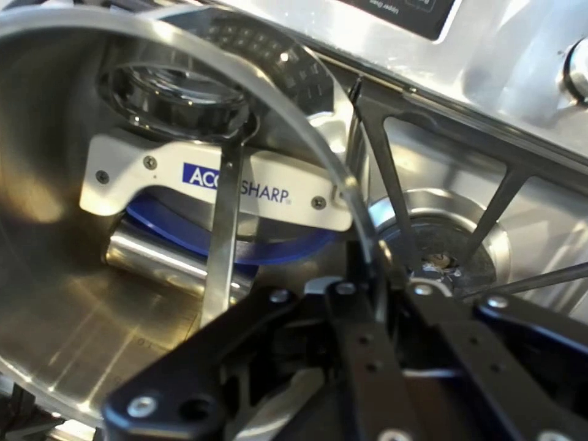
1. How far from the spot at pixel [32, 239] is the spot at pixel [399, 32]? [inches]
10.5in
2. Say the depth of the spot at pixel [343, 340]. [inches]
3.8in
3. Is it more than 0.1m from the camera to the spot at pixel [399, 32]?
Yes
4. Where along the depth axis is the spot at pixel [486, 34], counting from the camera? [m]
0.319m
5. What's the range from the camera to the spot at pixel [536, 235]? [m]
0.405m
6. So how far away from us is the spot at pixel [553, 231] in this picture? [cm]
40.0cm
